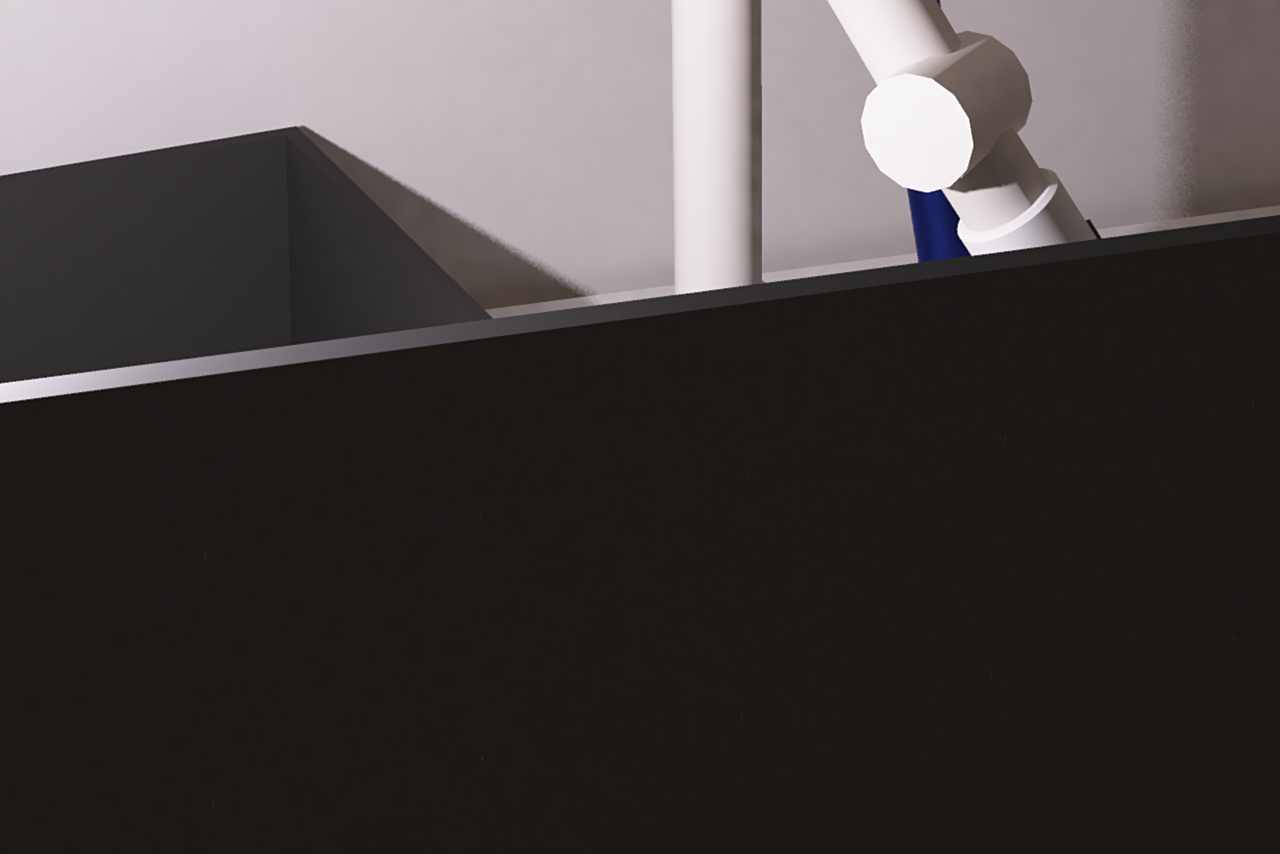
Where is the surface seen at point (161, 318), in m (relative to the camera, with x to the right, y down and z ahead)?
(-0.347, -0.079, 3.279)

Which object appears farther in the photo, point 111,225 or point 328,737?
point 111,225

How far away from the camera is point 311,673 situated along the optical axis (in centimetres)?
228.0

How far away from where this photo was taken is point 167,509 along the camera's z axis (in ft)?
7.260

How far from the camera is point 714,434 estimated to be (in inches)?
90.41

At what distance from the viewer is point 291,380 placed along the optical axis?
2.204 metres

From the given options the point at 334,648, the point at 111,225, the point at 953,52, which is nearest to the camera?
the point at 334,648

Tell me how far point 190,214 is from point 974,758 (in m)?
1.012

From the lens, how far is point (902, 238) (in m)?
3.516

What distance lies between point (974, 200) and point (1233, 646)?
34.8cm

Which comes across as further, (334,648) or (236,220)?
(236,220)

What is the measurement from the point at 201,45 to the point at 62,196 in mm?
154

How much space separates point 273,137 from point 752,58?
54.4 cm

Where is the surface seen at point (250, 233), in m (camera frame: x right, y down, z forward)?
(-0.282, -0.140, 3.281)

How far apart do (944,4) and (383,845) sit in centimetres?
127.5

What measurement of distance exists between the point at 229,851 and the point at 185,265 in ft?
3.350

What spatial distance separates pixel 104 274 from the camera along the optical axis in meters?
3.243

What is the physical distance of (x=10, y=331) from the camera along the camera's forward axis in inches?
127.14

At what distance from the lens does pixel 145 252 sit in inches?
127.96

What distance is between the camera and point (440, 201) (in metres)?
3.371

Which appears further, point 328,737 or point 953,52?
point 953,52

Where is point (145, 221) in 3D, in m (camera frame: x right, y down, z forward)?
(-0.354, -0.147, 3.240)

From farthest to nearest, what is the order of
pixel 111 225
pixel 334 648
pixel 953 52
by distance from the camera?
pixel 111 225 → pixel 953 52 → pixel 334 648
